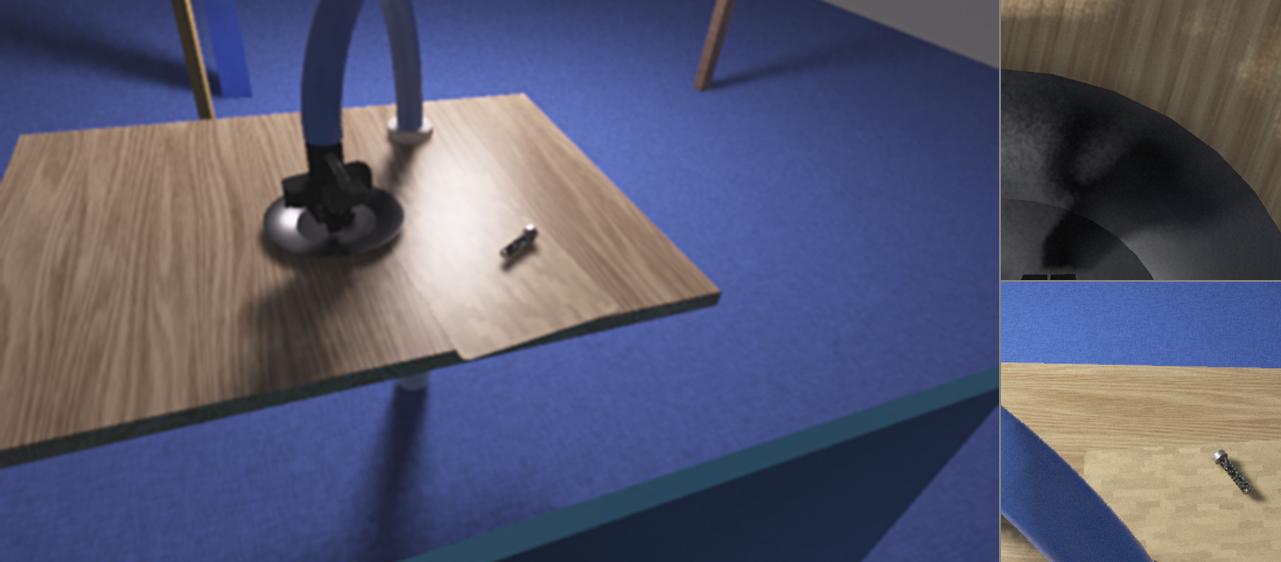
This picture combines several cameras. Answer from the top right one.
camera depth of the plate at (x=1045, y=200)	11.2cm
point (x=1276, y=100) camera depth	12.1cm
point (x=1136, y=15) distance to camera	10.4cm
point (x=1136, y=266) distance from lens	12.6cm
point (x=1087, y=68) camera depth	10.6cm
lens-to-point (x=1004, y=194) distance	10.9cm
